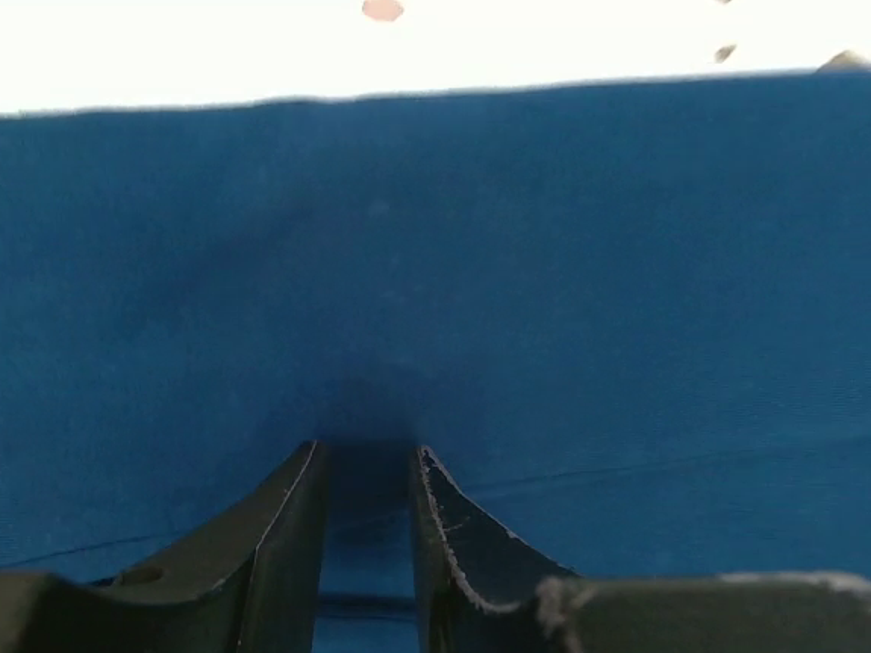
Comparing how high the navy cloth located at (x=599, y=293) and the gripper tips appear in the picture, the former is higher.
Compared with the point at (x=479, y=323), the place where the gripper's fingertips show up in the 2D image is lower.
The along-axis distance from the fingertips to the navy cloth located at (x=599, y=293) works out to 3 cm.
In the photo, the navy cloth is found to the right of the gripper.
